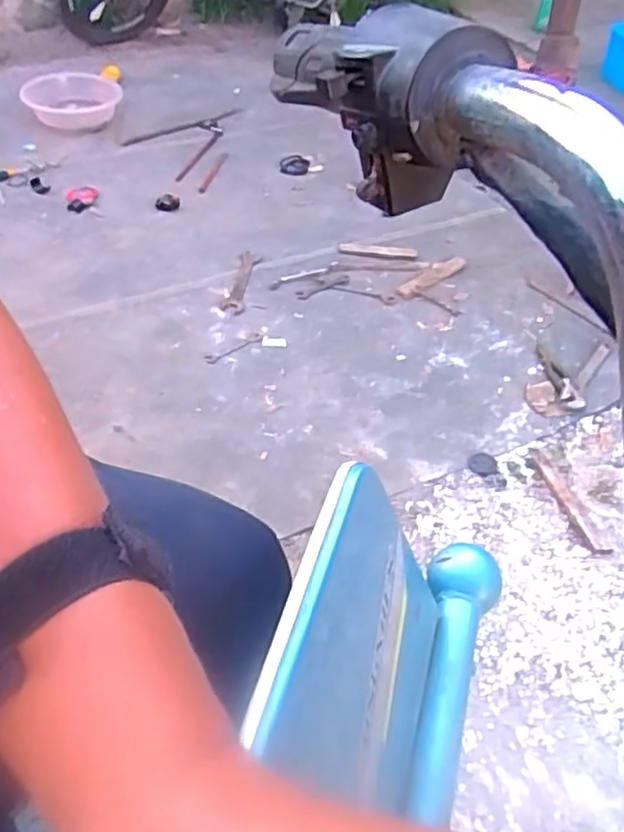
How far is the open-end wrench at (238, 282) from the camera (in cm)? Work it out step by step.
Edges: (249, 251), (226, 310)
Real size across the view ~ 17.0 cm
Apparent size = sqrt((249 - 226)**2 + (310 - 251)**2) = 63 px
Focal length ~ 670 px
Distance = focal length * real size / apparent size = 670 * 17.0 / 63 = 180.8 cm
